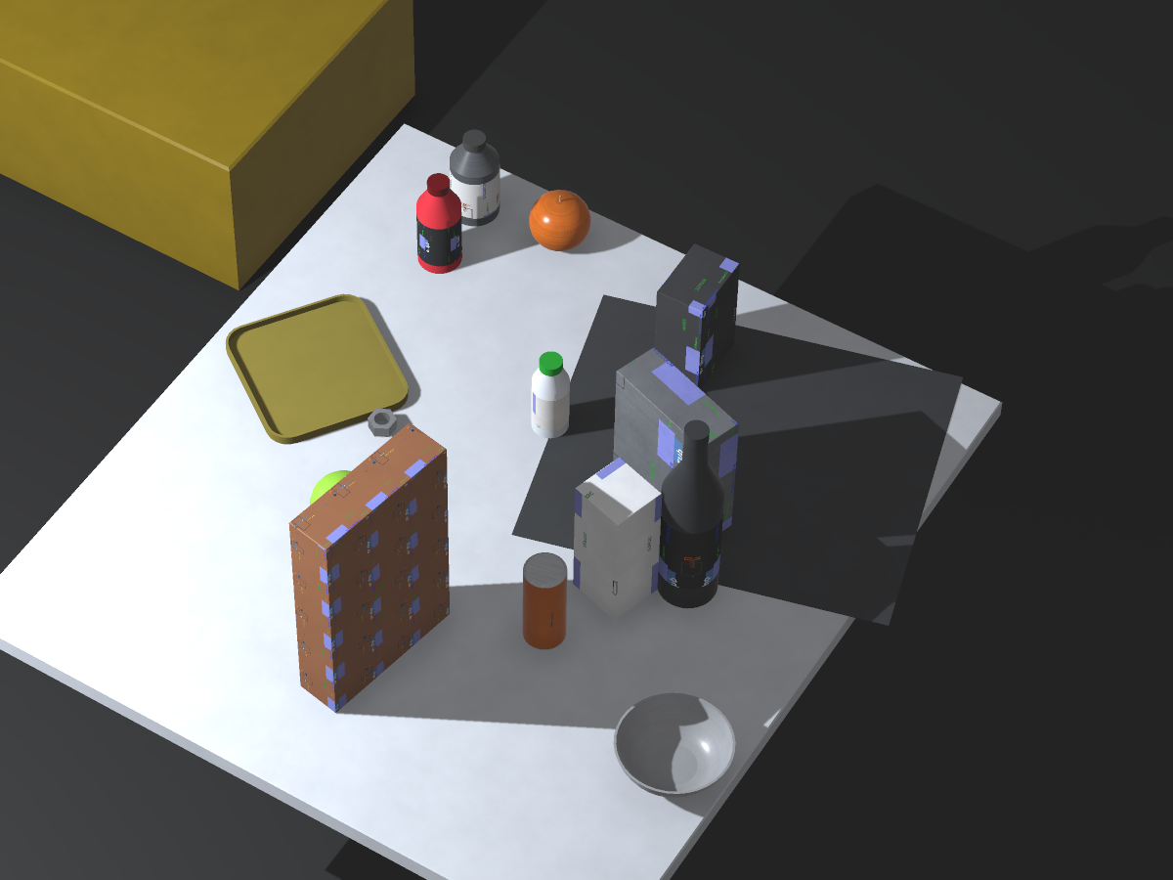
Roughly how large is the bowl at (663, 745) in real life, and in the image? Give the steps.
Actual size ≈ 14.2 cm
Endpoints: (614, 745), (734, 745)
Size in pixels = 734 - 614 = 120 px
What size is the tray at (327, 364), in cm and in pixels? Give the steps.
Actual size ≈ 19.2 cm
Endpoints: (247, 391), (386, 345)
Size in pixels = sqrt((386 - 247)^2 + (391 - 345)^2) = 146 px
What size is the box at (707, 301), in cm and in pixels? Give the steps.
Actual size ≈ 15.5 cm
Endpoints: (665, 357), (737, 263)
Size in pixels = sqrt((737 - 665)^2 + (357 - 263)^2) = 118 px
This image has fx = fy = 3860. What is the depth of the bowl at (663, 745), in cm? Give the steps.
Depth = focal length * actual size / size in pixels = 3860 * 14.2 / 120 = 456.8 cm
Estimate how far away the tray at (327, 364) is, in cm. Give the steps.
Depth = focal length * actual size / size in pixels = 3860 * 19.2 / 146 = 507.6 cm
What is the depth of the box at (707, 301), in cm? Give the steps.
Depth = focal length * actual size / size in pixels = 3860 * 15.5 / 118 = 507.0 cm
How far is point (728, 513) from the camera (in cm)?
479.5
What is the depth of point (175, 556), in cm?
477.6
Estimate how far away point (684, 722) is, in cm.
461.0
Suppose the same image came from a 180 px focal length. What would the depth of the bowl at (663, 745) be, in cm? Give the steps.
Depth = focal length * actual size / size in pixels = 180 * 14.2 / 120 = 21.3 cm
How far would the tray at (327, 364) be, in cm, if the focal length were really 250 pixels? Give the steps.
Depth = focal length * actual size / size in pixels = 250 * 19.2 / 146 = 32.9 cm
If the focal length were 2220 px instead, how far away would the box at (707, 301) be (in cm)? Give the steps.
Depth = focal length * actual size / size in pixels = 2220 * 15.5 / 118 = 291.6 cm
